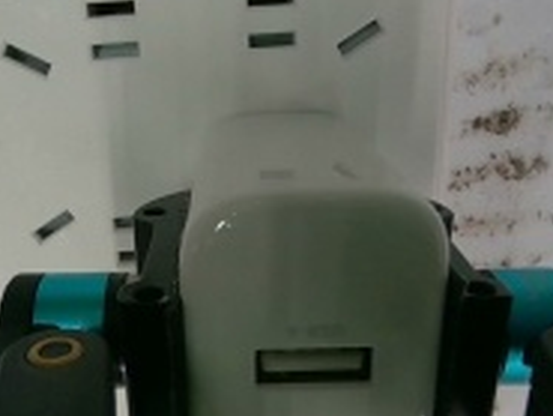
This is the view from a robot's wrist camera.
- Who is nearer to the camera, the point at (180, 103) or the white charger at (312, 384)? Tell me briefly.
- The white charger at (312, 384), I think.
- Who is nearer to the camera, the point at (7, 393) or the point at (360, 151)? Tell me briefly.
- The point at (7, 393), I think.
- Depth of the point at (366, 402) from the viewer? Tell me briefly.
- It's about 83 mm away.
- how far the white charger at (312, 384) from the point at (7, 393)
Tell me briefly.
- Roughly 37 mm.
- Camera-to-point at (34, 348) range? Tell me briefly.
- It's about 72 mm away.
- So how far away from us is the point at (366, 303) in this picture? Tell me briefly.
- About 79 mm.
